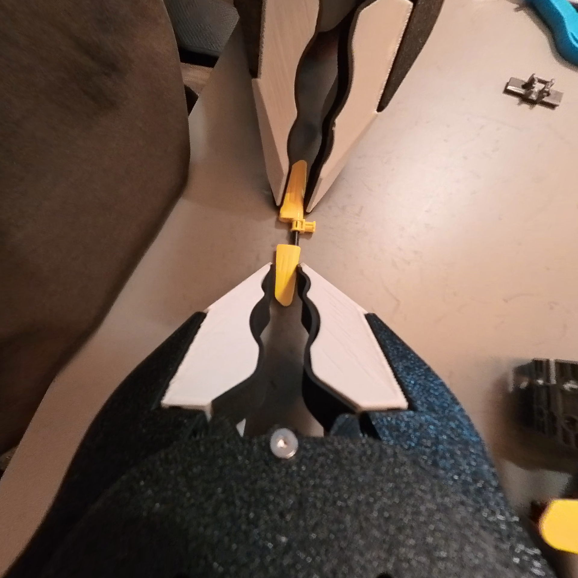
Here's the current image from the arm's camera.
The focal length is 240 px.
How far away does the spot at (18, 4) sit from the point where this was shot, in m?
Along the camera's viewing axis, the spot at (18, 4) is 0.096 metres out.
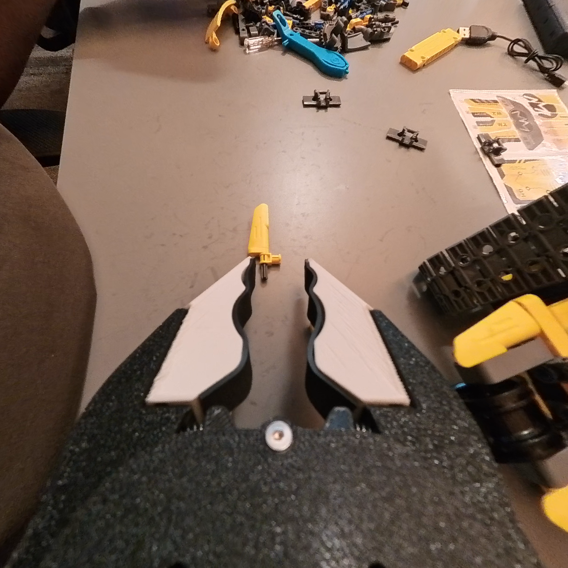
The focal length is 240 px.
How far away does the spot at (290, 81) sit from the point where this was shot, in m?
Along the camera's viewing axis, the spot at (290, 81) is 0.248 metres out.
